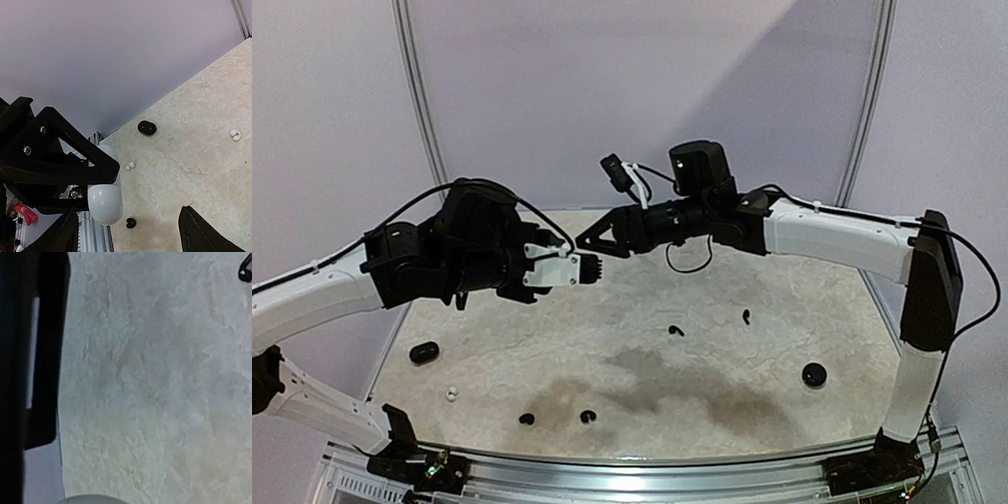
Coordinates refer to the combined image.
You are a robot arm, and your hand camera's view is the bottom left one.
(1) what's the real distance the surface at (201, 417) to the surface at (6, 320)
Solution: 34.5cm
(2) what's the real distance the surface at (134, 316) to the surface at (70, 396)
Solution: 21.5cm
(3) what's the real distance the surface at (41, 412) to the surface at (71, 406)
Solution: 47.8cm
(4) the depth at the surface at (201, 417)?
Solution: 37.1cm
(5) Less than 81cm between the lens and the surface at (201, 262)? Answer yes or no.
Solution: Yes
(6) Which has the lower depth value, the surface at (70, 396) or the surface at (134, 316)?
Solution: The surface at (134, 316)
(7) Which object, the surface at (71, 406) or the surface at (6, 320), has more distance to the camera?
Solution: The surface at (71, 406)
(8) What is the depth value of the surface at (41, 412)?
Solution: 12.2cm
